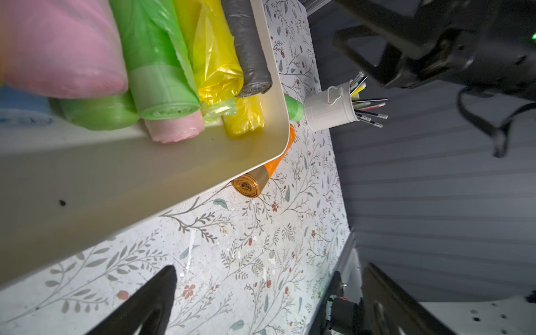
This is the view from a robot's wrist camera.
The orange roll @ (255, 182) doesn't move. Which way, right or left, does the cream storage box @ (115, 179) need to travel in the image to reach it?
right
To bring the cream storage box @ (115, 179) to the grey roll @ (249, 52), is the motion to the right or to the left in the image?
right
Which way, up or down in the image, would the orange roll @ (255, 182) have to slide to end up at the grey roll @ (249, 52)?
up
which way does the cream storage box @ (115, 179) move in the image to get to the grey roll @ (249, 52), up or down?
up
Answer farther or closer: relative to the camera, which way must the orange roll @ (255, 182) move to reach the cream storage box @ (115, 179)?
closer
